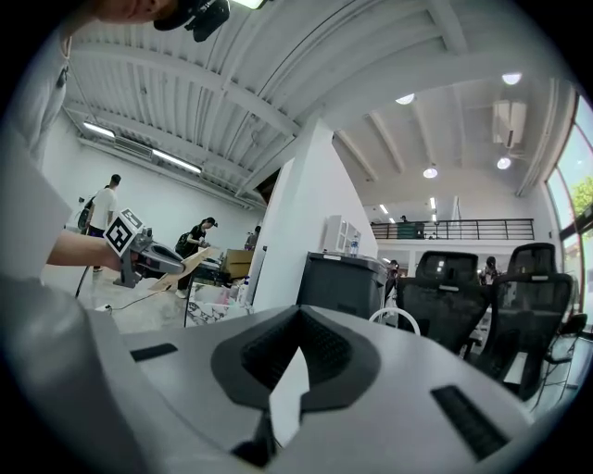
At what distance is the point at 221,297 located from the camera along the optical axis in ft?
3.778

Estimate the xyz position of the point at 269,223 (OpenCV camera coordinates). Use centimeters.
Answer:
(-39.2, -17.4, 183.9)

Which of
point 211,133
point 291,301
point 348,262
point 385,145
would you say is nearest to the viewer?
point 348,262

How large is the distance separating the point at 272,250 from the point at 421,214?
6.087m

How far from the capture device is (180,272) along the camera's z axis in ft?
0.829

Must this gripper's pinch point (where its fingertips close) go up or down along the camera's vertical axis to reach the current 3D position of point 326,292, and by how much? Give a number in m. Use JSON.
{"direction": "down", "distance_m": 0.326}

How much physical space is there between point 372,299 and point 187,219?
15.086 feet

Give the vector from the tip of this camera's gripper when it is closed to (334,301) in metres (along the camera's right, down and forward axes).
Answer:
(0.238, 0.369, 0.741)

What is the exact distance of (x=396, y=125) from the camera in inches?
128.67

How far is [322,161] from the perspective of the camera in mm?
1185

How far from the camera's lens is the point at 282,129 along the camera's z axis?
1.461 m

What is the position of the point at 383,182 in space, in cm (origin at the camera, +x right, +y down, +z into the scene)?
(380.2, -242.1, 550.2)

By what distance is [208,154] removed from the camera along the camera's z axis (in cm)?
233.5

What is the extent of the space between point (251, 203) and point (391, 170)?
6.076 meters

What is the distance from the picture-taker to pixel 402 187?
484.6 cm

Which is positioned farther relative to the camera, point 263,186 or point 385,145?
point 385,145

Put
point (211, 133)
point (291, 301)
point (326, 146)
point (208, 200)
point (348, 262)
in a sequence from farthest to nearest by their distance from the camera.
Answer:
point (208, 200) > point (211, 133) > point (326, 146) > point (291, 301) > point (348, 262)

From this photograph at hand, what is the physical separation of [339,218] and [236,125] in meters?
2.265

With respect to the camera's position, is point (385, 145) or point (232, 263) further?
point (385, 145)

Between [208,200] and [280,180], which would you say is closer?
[280,180]

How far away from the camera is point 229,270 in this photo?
194.0 centimetres

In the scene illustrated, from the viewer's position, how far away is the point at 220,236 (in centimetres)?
397.2

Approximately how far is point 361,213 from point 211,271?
11.094 ft

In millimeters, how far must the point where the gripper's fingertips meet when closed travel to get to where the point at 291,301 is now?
962

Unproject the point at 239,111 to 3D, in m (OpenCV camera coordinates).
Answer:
(-0.807, -1.714, 1.447)

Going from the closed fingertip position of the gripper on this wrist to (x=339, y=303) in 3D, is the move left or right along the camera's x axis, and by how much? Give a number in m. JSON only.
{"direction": "right", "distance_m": 0.268}

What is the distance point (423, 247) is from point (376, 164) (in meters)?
3.929
